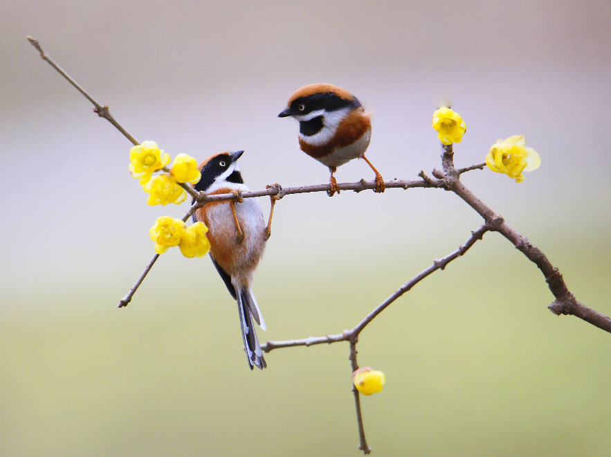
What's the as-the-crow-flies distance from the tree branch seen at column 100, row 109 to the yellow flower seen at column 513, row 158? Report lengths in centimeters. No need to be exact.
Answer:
~19 centimetres
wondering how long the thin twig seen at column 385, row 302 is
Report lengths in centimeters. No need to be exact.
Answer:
~13 centimetres
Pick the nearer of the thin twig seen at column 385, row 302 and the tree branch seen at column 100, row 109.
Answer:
The tree branch
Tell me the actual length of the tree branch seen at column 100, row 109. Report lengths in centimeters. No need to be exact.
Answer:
~10 centimetres
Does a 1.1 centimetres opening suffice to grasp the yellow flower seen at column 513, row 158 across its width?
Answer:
Nope
